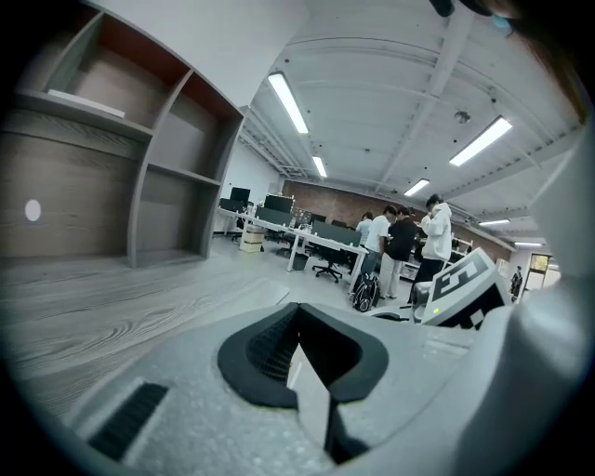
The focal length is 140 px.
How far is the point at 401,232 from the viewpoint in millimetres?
2115

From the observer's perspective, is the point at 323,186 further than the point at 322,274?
Yes

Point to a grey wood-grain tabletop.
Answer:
[103, 303]

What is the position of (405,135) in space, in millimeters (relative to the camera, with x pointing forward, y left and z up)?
(1745, -1828, 1696)

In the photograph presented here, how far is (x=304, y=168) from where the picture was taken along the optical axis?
433.9 centimetres

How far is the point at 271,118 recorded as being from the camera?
244.6 cm

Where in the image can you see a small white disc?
[33, 212]

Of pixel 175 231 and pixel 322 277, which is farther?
pixel 322 277

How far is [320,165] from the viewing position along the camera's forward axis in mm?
3494

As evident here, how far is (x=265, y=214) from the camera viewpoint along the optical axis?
274.1 centimetres

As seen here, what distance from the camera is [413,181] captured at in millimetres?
3219

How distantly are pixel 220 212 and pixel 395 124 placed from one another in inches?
162.02

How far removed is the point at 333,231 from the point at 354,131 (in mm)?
2037

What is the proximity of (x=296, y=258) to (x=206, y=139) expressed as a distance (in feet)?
8.119

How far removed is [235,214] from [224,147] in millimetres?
2810

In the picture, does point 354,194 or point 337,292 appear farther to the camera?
point 354,194

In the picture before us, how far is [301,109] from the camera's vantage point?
2.030 metres

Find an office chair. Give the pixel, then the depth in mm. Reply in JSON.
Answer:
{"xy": [329, 270], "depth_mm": 2835}

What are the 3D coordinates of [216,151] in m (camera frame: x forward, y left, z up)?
(0.449, 0.317, 0.322)

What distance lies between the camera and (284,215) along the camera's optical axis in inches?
101.90
